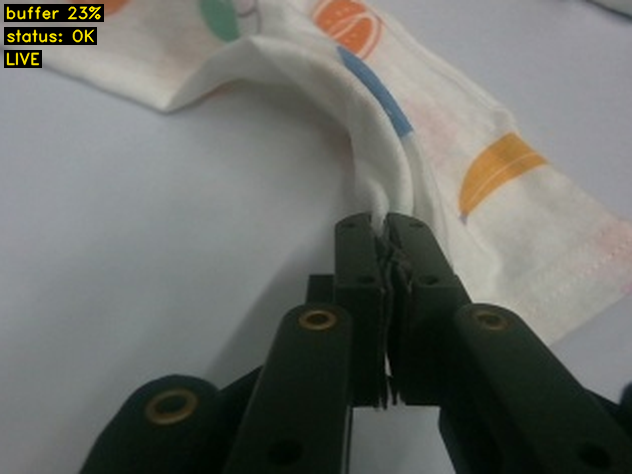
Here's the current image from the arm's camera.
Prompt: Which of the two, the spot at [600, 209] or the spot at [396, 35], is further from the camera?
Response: The spot at [396, 35].

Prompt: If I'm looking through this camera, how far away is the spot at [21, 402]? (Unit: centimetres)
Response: 9.8 centimeters.

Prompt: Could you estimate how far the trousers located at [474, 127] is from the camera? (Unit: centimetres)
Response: 14.2 centimeters.

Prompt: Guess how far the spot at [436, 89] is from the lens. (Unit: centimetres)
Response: 14.7 centimeters.

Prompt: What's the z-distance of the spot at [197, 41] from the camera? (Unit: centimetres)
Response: 13.3 centimeters.

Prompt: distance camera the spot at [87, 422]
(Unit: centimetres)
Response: 9.8 centimeters.

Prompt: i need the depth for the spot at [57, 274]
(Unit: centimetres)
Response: 11.2 centimeters.

